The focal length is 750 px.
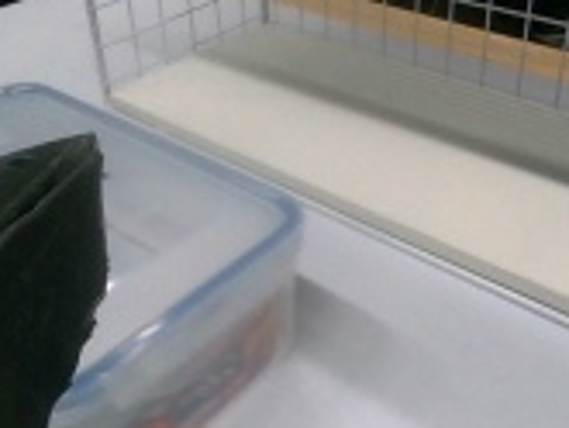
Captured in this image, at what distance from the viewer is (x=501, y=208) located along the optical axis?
1.203 ft

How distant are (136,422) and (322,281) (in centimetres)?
13.2

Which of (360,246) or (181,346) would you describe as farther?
(360,246)

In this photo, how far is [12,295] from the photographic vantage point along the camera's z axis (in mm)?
73

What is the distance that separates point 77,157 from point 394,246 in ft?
0.949

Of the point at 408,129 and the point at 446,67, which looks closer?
the point at 408,129

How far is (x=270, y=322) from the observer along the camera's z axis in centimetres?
28.5

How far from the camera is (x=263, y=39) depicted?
0.548 m

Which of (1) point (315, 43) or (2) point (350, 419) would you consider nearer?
(2) point (350, 419)

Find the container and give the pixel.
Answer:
(108, 250)

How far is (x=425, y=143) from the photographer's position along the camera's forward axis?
42.0 cm

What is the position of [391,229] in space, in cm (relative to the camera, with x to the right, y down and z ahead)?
(5.3, 0.7, 36.7)

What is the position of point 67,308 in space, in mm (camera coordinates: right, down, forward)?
(-24, 10, 85)

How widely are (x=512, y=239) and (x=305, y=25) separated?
0.314m

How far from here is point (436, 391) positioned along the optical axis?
29.4 cm

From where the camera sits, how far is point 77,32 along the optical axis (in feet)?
1.992

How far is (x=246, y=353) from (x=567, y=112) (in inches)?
11.35

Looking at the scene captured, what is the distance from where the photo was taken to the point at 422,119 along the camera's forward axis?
1.452 ft
